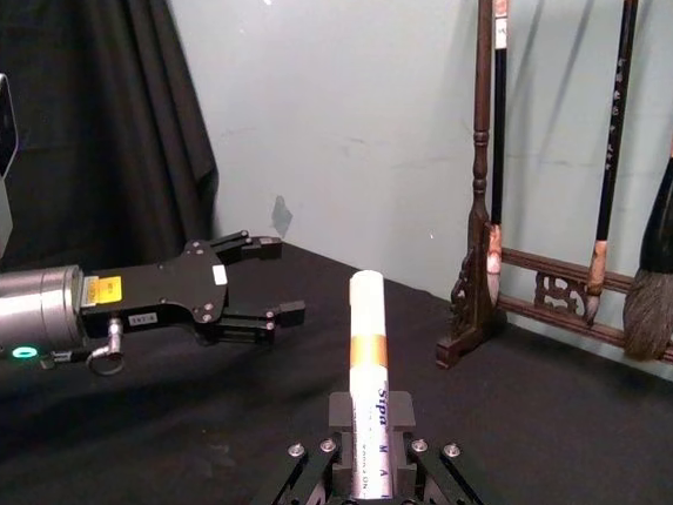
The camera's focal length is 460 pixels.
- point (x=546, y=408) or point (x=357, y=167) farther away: point (x=357, y=167)
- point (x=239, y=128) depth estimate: 32.5 inches
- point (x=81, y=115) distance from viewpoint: 32.8 inches
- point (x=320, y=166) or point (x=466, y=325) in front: point (x=466, y=325)
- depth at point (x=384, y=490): 5.5 inches
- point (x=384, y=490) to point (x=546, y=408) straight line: 10.8 inches
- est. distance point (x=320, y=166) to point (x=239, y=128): 9.1 inches
